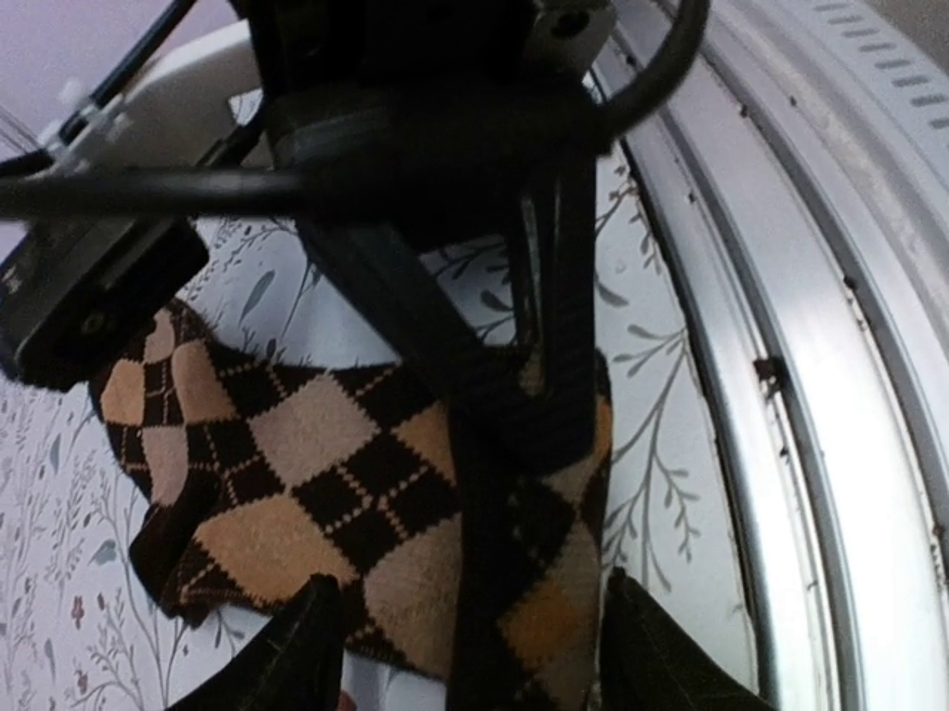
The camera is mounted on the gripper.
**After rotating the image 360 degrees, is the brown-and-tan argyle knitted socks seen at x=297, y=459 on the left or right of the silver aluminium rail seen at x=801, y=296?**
Left.

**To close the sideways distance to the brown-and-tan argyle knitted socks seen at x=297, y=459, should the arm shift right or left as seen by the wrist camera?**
Left.

